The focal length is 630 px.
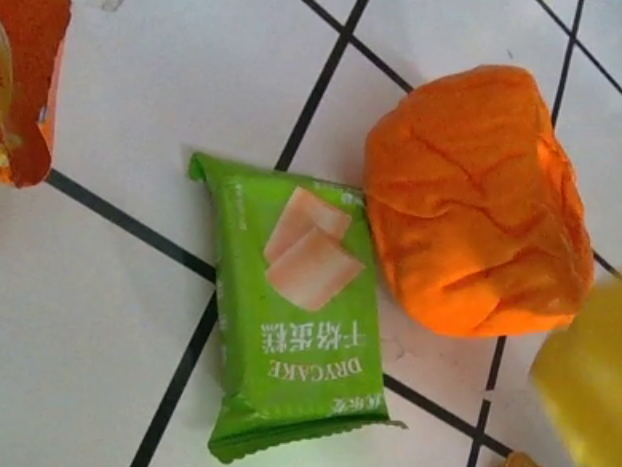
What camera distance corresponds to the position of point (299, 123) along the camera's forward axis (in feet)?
0.642

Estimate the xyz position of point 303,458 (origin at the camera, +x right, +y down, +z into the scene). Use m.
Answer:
(-0.002, 0.060, 0.165)

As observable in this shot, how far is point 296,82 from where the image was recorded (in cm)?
20.0

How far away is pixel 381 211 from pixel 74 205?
2.98 inches

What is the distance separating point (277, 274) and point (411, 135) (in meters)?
0.049

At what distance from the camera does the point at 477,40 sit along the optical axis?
0.257 m

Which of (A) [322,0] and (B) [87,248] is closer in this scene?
(B) [87,248]

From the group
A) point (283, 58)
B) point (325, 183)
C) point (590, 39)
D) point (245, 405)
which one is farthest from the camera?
point (590, 39)

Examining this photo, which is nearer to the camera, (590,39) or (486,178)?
(486,178)

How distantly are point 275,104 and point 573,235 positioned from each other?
0.095 metres

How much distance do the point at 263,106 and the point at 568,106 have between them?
0.159 m

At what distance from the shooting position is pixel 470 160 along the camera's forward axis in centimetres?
15.4

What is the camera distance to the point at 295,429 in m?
0.151

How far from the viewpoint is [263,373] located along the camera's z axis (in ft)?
0.489

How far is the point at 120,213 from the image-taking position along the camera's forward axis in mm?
159

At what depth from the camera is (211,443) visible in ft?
0.477

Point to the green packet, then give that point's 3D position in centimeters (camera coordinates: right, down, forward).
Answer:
(293, 307), at (-0.4, 1.9, 15.9)

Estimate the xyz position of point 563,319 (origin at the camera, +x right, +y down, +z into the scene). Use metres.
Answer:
(0.067, 0.023, 0.163)
